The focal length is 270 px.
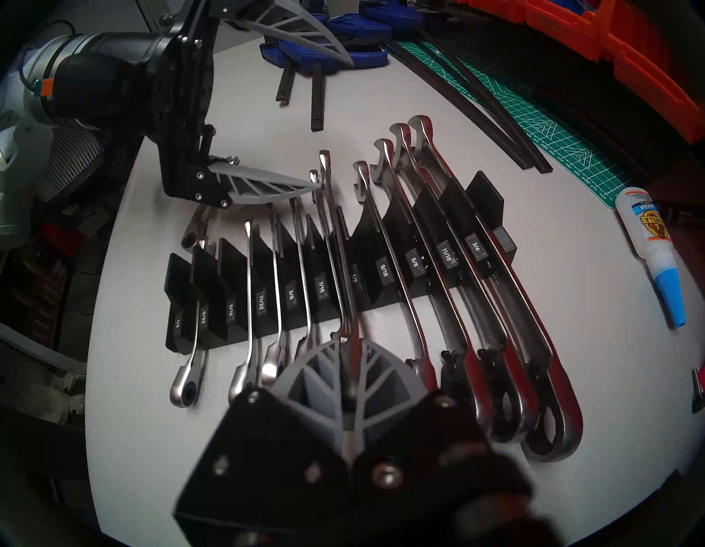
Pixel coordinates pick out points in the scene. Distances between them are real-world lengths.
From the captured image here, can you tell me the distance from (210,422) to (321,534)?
137 millimetres

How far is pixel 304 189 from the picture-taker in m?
0.18

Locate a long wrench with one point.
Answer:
[334, 228]

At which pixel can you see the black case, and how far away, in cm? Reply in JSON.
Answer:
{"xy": [381, 283], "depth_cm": 14.8}

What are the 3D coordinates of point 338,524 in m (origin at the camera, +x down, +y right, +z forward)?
(0.044, -0.002, 0.040)

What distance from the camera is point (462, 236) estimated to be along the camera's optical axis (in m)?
0.15

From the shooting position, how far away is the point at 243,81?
15.70 inches

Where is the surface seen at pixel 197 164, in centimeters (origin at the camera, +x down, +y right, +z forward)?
(-7.1, -10.0, 16.7)

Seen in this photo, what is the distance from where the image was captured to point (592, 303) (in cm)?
14.4

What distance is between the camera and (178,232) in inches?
9.11

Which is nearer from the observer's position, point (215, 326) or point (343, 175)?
point (215, 326)

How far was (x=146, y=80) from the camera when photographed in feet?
0.39

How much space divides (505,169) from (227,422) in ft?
0.83

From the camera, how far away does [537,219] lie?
181mm

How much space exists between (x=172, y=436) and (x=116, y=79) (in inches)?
7.81

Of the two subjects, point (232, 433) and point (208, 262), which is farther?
point (208, 262)

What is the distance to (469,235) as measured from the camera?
0.503 ft

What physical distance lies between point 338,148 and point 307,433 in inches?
9.89

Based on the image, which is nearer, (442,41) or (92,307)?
(442,41)
